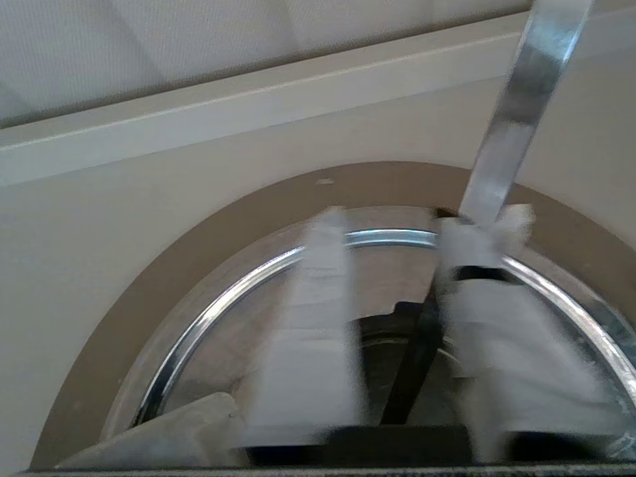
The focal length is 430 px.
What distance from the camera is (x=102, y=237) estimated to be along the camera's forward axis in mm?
249

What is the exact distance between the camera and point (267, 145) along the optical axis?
9.90 inches

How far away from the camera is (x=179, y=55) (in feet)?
0.780

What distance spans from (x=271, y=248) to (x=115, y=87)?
13.1 cm

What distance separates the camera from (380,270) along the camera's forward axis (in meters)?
0.211

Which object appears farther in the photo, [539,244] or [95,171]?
[95,171]

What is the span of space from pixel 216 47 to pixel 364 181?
0.352ft

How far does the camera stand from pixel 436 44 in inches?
9.10

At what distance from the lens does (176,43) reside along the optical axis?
23.2cm

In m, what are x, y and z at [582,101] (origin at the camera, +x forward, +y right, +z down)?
(0.229, 0.151, -0.078)

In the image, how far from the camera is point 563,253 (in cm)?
19.7

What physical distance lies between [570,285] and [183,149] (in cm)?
22.2

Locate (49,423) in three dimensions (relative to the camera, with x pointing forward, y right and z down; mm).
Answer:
(206, -122, 85)

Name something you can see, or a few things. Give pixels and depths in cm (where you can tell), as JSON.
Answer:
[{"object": "countertop well", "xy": [151, 277], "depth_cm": 22.8}, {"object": "straight flat utensil handle", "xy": [519, 112]}]

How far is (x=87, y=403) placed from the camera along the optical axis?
20.6cm

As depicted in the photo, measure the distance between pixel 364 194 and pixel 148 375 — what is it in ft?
0.450
